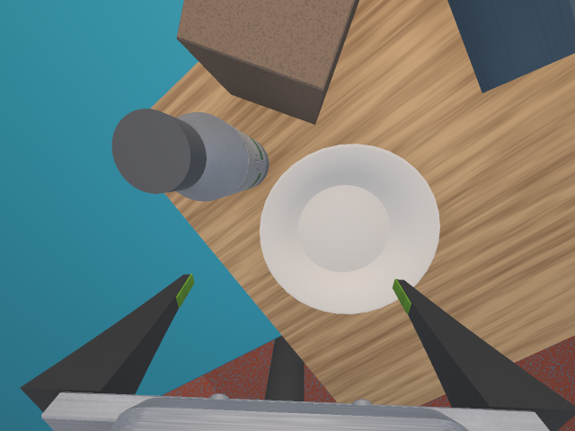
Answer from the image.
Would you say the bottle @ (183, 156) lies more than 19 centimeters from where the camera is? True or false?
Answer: False.
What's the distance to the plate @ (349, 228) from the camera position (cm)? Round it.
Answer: Looks like 20 centimeters.
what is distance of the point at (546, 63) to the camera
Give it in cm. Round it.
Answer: Depth: 13 centimeters.
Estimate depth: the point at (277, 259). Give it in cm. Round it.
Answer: Looks like 20 centimeters.
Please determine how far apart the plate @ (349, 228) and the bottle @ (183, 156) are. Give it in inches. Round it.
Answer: About 6 inches, straight-line.
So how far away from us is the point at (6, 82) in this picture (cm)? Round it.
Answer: Estimated at 20 centimeters.
